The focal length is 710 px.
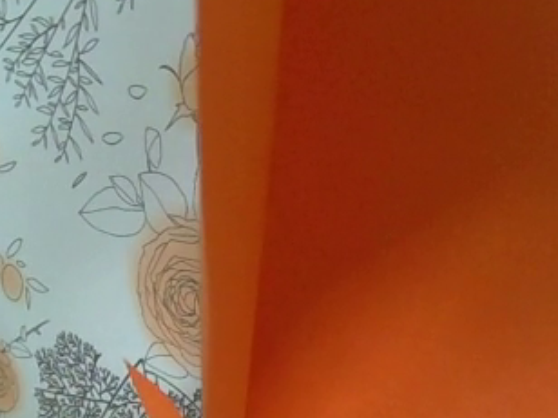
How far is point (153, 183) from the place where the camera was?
0.183 meters

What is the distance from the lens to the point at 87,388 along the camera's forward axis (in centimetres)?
21.3

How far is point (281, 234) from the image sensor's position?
6.05 inches

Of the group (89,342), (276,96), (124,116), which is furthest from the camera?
(89,342)

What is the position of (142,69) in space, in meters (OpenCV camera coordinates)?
(-0.034, -0.035, 0.179)

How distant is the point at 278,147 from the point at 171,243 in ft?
0.151

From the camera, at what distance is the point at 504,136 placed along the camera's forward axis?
0.130 meters

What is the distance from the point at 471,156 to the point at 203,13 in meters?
0.068

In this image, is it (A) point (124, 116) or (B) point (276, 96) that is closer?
(B) point (276, 96)

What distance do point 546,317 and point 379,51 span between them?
58 millimetres

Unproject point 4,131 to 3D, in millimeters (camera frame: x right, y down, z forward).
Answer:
(-84, -24, 213)

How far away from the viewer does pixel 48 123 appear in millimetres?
201

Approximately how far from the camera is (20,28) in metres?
0.201

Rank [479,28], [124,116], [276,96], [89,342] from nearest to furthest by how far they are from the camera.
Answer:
1. [479,28]
2. [276,96]
3. [124,116]
4. [89,342]

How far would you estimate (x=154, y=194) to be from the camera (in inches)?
7.22

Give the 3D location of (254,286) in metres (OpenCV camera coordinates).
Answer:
(-0.006, 0.017, 0.157)

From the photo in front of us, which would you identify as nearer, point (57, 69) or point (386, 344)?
point (386, 344)

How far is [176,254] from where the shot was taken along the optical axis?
0.599ft

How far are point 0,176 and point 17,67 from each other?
3.5 centimetres

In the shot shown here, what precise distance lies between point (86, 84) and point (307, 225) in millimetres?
79

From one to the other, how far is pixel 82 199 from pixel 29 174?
0.023 meters

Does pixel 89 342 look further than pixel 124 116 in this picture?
Yes

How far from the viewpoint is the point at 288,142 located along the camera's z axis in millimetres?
151
